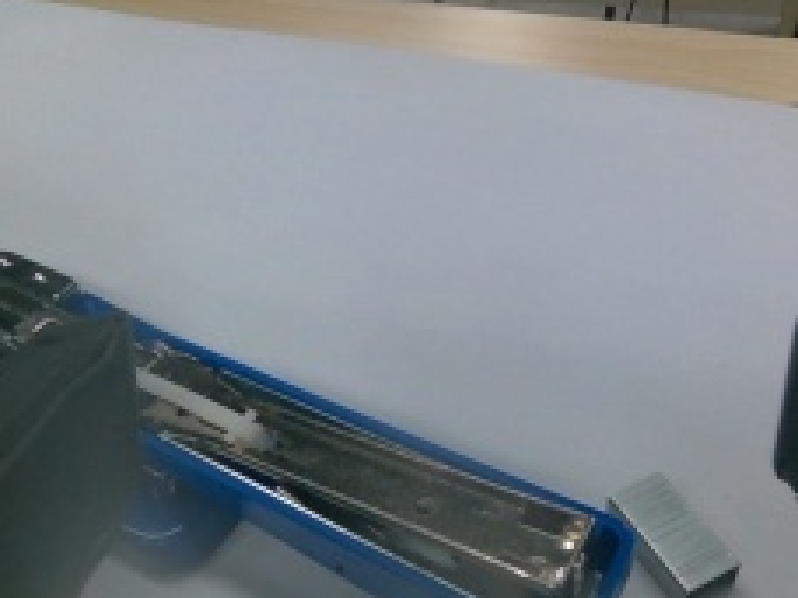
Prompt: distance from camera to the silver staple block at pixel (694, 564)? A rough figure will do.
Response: about 6 in

